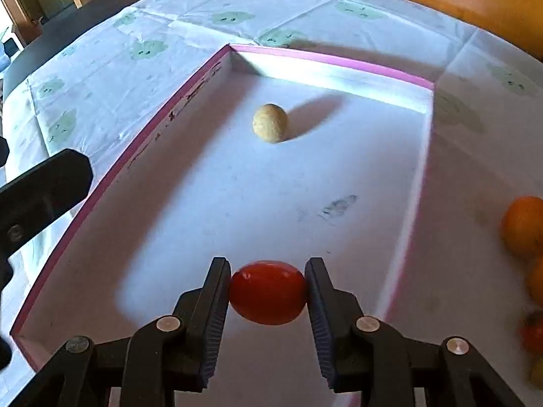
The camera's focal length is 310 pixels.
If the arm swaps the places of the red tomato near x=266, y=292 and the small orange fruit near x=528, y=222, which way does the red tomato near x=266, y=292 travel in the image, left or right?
right
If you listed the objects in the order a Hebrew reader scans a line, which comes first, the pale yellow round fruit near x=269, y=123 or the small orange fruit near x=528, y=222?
the small orange fruit
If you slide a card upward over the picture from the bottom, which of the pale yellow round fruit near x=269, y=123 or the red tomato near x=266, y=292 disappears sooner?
the red tomato
